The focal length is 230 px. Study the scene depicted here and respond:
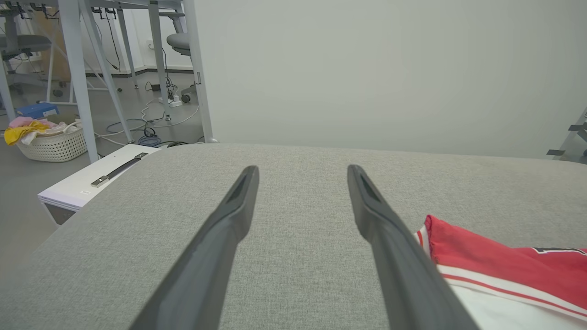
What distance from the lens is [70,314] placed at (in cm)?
18.9

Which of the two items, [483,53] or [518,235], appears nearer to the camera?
[518,235]

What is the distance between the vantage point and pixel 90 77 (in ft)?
7.292

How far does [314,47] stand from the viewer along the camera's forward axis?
1.945 ft

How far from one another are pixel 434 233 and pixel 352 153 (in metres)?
0.248

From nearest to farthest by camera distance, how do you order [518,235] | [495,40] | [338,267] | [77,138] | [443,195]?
[338,267] < [518,235] < [443,195] < [495,40] < [77,138]

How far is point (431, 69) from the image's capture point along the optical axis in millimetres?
598

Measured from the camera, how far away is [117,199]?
0.331 meters

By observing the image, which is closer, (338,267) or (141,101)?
(338,267)

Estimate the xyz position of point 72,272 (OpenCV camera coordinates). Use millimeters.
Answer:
(-235, 124, 225)

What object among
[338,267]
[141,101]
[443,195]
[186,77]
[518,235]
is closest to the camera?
[338,267]

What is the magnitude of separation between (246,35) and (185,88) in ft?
5.780

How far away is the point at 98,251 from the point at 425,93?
2.534 ft

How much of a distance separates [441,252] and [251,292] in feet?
0.636

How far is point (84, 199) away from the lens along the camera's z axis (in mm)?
592

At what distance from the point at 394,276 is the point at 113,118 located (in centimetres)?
199.2

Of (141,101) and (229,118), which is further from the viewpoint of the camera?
(141,101)

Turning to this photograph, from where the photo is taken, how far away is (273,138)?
0.744 meters

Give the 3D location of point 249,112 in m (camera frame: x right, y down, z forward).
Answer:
(-0.136, -0.138, 0.704)

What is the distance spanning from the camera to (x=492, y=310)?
190mm

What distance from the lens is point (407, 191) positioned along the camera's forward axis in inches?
13.50

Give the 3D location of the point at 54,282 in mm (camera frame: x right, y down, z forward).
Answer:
(-247, 131, 214)

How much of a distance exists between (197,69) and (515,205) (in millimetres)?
765
